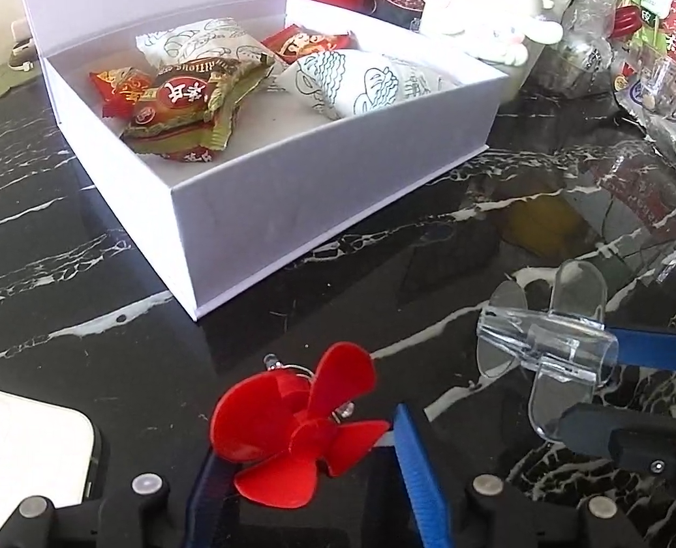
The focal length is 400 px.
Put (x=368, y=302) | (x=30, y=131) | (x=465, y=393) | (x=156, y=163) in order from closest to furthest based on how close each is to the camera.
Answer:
(x=465, y=393) → (x=368, y=302) → (x=156, y=163) → (x=30, y=131)

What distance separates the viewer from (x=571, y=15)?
307 millimetres

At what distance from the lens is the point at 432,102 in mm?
173

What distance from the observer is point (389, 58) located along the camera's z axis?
20.0 cm

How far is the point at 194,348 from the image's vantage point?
13.9cm

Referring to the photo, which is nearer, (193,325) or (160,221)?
(160,221)

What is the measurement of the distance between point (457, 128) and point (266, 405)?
0.184m

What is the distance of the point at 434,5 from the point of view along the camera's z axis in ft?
0.826

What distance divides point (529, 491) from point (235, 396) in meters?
0.109

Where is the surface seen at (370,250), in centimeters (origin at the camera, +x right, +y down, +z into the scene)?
(1.5, -1.1, 18.1)

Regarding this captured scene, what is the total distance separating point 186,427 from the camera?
0.391ft

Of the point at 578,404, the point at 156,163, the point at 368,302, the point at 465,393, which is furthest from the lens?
the point at 156,163

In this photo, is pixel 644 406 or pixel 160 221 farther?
pixel 644 406

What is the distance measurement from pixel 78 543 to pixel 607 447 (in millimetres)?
149

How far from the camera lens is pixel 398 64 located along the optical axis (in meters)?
0.196

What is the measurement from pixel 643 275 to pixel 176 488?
27.1 centimetres

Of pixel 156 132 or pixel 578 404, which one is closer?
pixel 578 404

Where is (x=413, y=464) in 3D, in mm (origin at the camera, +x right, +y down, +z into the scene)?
(20, 49, 93)

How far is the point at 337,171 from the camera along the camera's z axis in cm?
15.6

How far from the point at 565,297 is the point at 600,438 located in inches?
2.43

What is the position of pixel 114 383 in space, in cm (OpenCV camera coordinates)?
(-8.0, 3.9, 12.4)

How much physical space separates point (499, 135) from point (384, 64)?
131 mm

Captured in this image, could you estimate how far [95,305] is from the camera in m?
0.144
